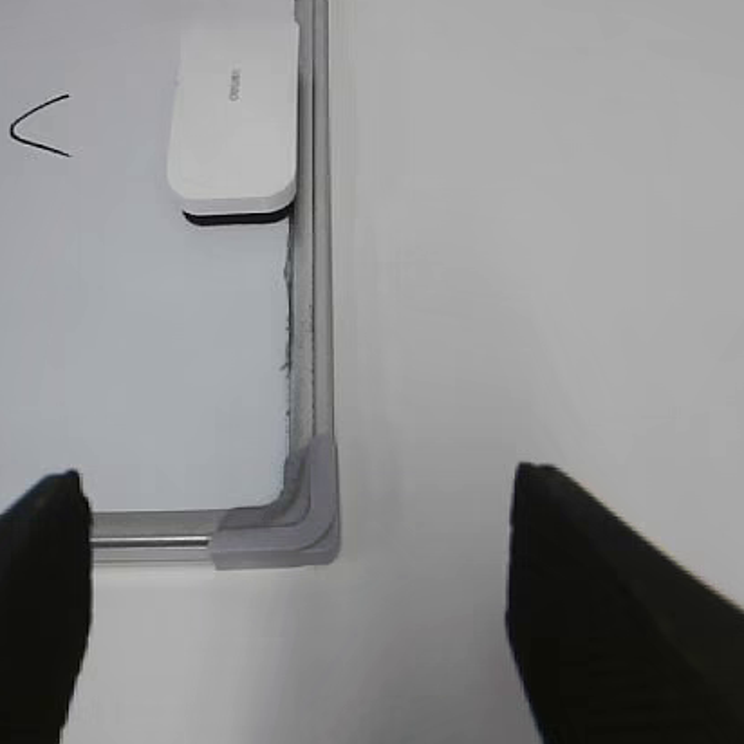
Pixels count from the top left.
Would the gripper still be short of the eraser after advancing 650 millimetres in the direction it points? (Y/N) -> N
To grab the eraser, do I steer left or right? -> left
